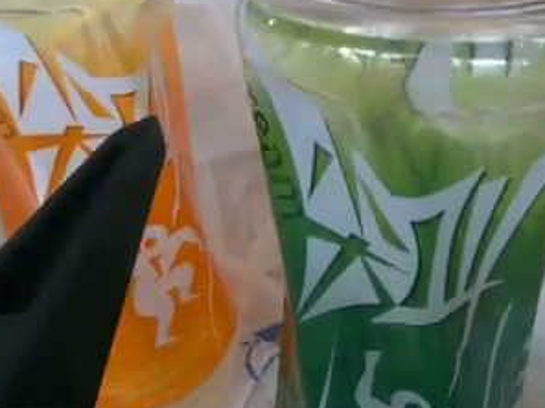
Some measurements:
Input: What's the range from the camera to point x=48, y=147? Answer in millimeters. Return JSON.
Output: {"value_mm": 139}
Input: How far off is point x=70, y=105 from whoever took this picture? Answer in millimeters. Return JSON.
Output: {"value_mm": 135}
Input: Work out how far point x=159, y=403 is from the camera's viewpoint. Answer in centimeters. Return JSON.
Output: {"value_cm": 19.4}
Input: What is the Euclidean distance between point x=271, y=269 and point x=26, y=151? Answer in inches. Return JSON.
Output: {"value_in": 5.1}
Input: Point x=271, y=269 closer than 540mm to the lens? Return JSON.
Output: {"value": true}
